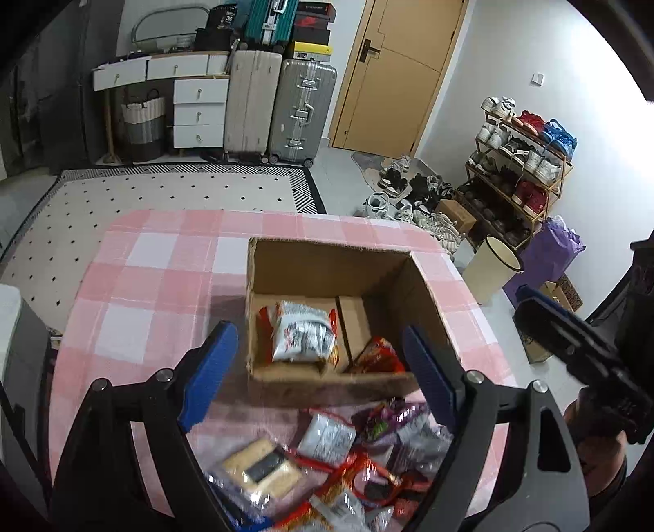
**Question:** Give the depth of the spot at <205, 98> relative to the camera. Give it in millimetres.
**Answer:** 1457 millimetres

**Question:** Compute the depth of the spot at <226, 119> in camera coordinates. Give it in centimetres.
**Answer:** 163.8 centimetres

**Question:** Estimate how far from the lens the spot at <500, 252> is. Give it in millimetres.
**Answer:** 1257 millimetres

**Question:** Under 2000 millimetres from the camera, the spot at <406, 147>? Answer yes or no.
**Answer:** No

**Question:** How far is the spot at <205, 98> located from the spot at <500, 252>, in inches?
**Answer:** 89.9 inches

